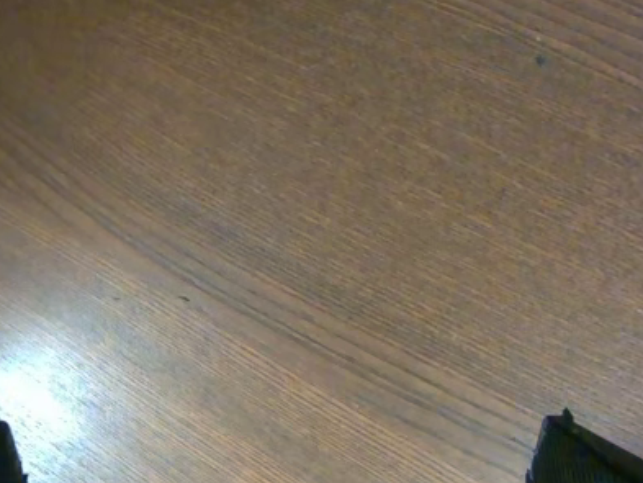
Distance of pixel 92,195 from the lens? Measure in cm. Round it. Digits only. 28
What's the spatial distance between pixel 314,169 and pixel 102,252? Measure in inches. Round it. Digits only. 5
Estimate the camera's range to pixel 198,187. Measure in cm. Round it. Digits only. 26
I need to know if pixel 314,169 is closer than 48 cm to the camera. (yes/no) Yes.
